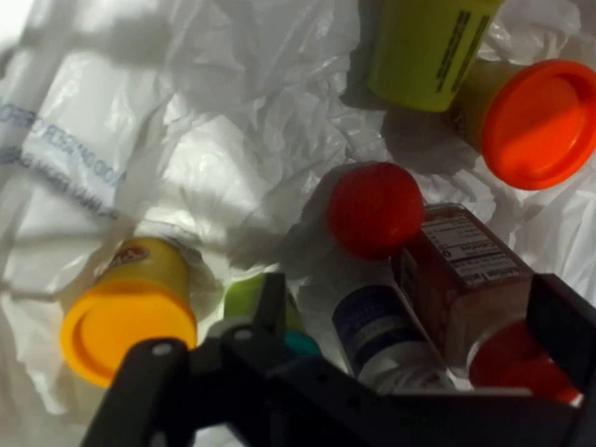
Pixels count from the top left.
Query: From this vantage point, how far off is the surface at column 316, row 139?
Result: 20.7 cm.
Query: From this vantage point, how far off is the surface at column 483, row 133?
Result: 17.6 cm.
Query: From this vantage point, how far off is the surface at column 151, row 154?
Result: 17.9 cm.
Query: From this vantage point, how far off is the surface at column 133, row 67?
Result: 15.3 cm.
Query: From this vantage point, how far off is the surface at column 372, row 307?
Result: 23.8 cm.
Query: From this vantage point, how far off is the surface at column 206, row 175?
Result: 20.9 cm.
